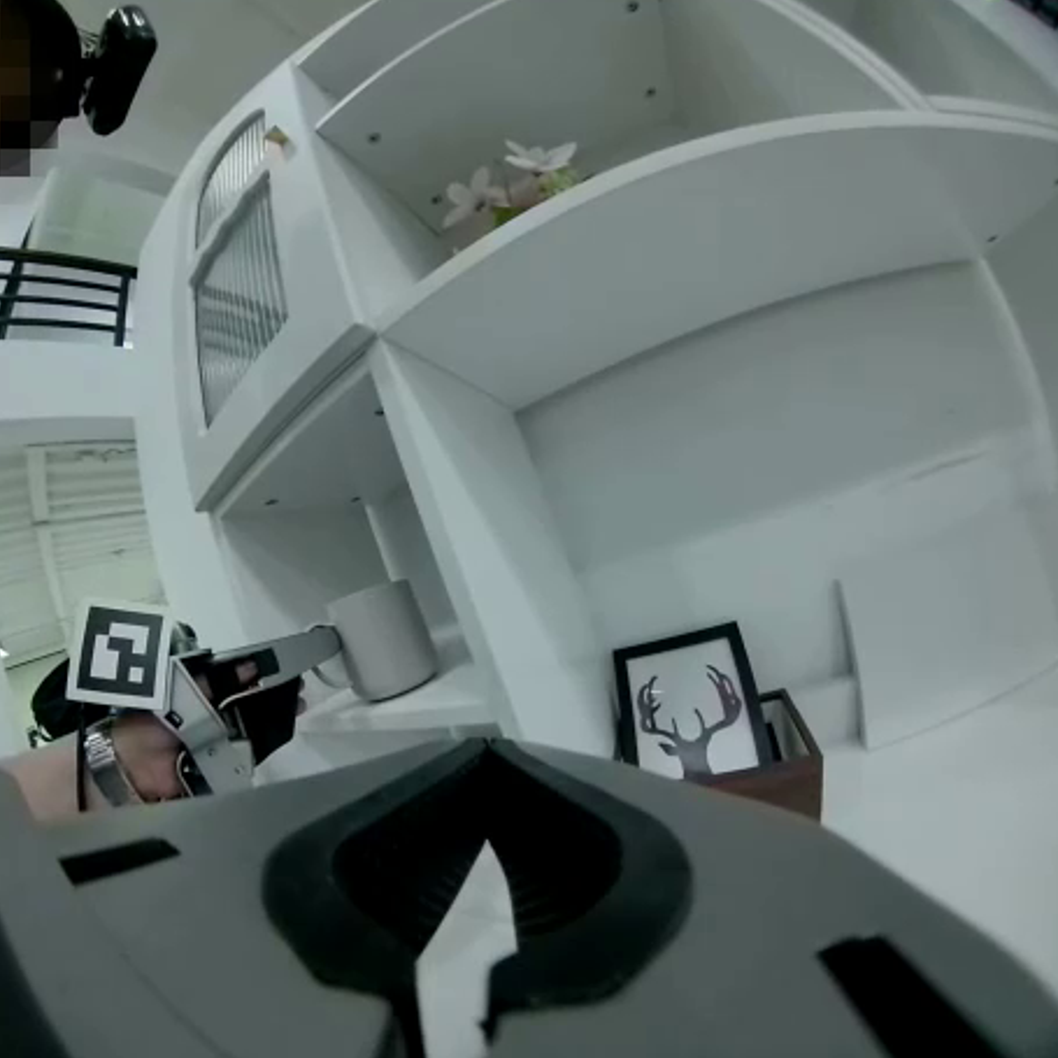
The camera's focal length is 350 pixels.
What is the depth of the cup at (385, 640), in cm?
30.3
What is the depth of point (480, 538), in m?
0.233
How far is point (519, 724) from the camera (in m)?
0.210
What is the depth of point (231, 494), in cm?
30.2
